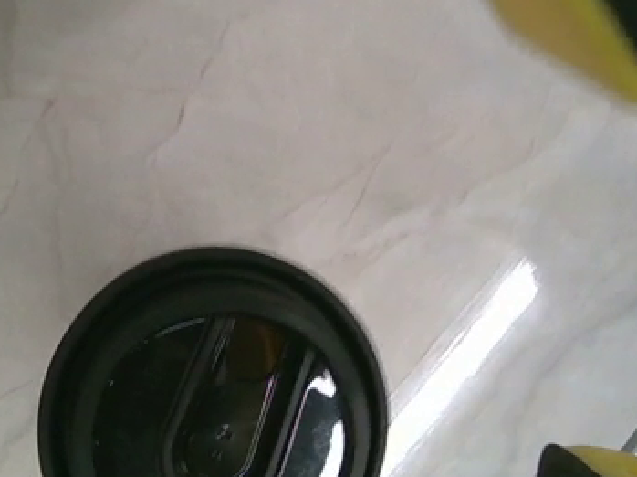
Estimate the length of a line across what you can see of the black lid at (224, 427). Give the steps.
Real span: about 8.7 cm
Edge pixels: (39, 427), (384, 427)
Span in pixels = 384 - 39 = 345 px
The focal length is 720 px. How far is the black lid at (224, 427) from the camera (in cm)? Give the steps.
Distance from the camera = focal length * real span / span in pixels = 720 * 8.7 / 345 = 18.2 cm
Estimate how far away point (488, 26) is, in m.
0.31
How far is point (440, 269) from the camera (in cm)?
30.4
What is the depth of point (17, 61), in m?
0.29
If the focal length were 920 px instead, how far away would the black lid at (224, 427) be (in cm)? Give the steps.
Distance from the camera = focal length * real span / span in pixels = 920 * 8.7 / 345 = 23.2 cm
